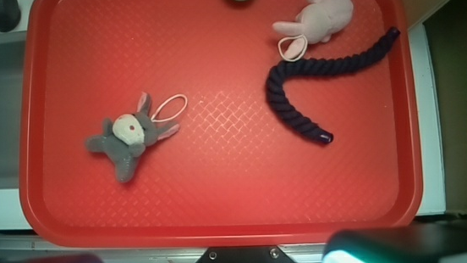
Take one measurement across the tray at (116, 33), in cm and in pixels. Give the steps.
Actual size ≈ 40.8 cm
Opposite edges: (23, 106), (414, 106)
Apparent size = 414 - 23 = 391 px
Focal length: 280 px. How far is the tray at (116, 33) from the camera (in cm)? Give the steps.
Depth = focal length × actual size / apparent size = 280 × 40.8 / 391 = 29.2 cm
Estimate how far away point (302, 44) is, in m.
0.273
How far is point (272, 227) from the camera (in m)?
0.281
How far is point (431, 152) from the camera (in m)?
0.297
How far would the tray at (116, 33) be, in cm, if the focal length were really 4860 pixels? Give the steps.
Depth = focal length × actual size / apparent size = 4860 × 40.8 / 391 = 507.1 cm
